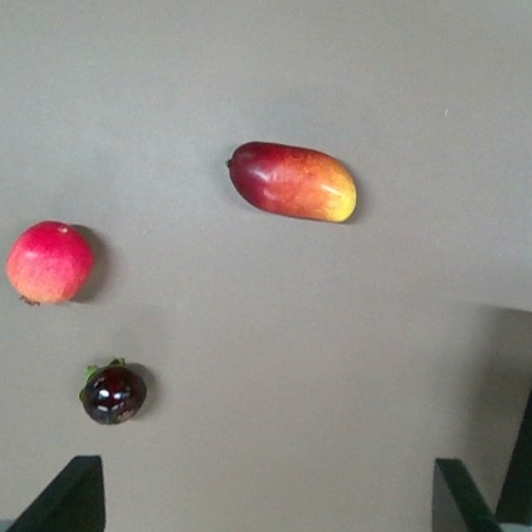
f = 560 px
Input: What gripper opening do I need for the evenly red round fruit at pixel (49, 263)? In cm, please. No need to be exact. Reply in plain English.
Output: Roughly 8 centimeters.
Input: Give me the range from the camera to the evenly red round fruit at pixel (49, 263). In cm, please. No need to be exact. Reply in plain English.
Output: 52 centimeters or so.
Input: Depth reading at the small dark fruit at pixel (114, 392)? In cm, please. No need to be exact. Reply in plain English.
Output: Maybe 55 centimeters.
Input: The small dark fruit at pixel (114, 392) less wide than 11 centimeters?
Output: Yes.
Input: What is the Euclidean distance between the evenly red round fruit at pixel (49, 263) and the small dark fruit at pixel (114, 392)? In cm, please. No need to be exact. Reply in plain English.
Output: 14 centimeters
